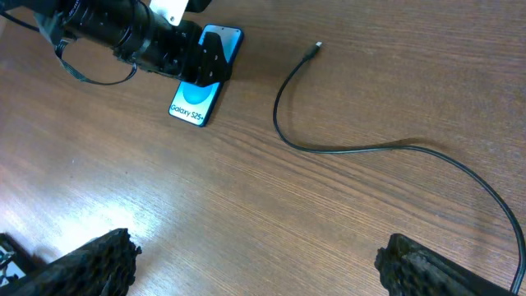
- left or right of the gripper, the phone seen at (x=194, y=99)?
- Left
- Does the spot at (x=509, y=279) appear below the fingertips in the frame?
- Yes
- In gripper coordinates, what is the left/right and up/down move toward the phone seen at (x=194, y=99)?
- 10.1 cm left / 2.9 cm down
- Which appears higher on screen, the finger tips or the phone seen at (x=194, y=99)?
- The phone seen at (x=194, y=99)
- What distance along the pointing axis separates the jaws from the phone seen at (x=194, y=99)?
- About 32.0 cm
